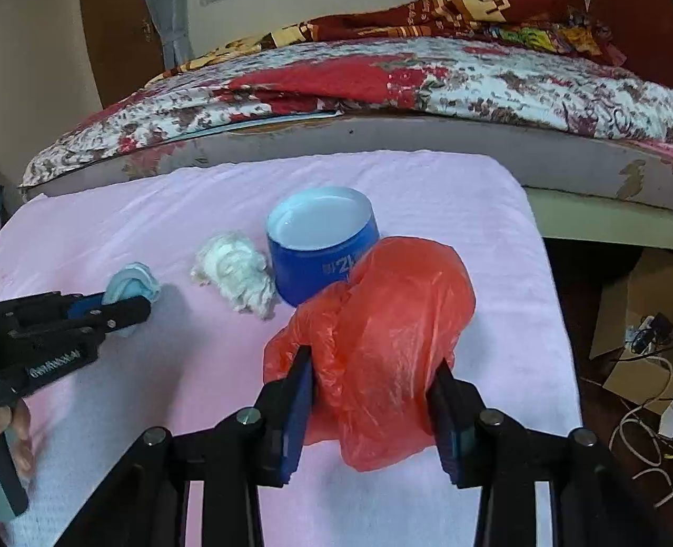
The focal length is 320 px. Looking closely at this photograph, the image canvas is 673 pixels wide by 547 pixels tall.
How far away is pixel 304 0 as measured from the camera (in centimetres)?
129.0

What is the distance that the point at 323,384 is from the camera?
4.20 inches

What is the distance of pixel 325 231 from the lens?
7.51 inches

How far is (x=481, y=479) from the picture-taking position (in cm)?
6.3

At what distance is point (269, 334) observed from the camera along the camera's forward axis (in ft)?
0.673

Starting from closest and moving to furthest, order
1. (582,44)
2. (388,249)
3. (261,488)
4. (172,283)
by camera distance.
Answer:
1. (388,249)
2. (261,488)
3. (172,283)
4. (582,44)

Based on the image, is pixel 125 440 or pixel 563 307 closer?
pixel 125 440

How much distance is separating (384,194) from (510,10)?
1.042 meters

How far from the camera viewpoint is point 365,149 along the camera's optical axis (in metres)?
0.414

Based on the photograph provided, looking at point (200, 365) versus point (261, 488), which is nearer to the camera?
point (261, 488)

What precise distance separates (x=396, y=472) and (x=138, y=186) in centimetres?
50.9

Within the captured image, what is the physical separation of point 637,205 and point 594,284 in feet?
1.256

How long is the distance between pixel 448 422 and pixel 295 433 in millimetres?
43

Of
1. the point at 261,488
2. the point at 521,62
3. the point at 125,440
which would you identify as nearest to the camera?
the point at 261,488

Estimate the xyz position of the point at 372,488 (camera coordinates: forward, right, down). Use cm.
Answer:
(12.9, 1.4, 10.3)

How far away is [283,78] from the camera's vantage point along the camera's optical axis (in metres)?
0.405

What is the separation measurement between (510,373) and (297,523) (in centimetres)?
13.8

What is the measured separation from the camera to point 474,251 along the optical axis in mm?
227

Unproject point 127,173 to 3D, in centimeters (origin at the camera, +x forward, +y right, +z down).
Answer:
(52.2, -41.8, -19.2)

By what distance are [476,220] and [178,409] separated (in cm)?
26.6

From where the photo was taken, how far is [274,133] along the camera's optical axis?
0.425 metres

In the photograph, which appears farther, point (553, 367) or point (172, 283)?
point (172, 283)

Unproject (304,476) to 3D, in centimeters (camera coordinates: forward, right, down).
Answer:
(13.8, -1.8, 10.1)
